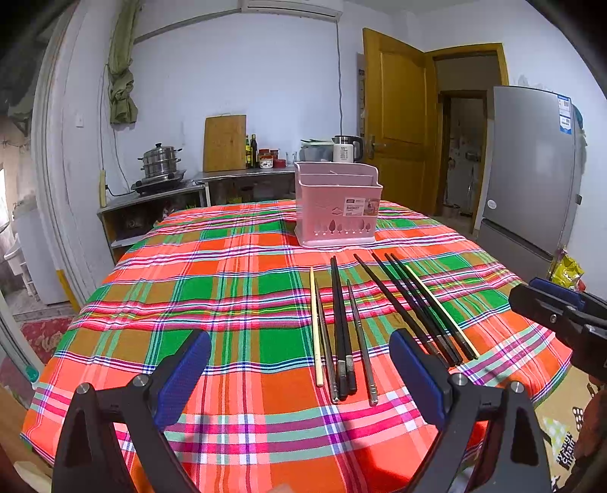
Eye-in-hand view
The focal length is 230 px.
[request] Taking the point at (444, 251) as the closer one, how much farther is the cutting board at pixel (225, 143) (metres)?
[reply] 1.109 metres.
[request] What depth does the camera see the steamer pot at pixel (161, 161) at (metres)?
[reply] 1.177 metres.
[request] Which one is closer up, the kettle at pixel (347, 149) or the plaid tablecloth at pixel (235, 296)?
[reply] The plaid tablecloth.
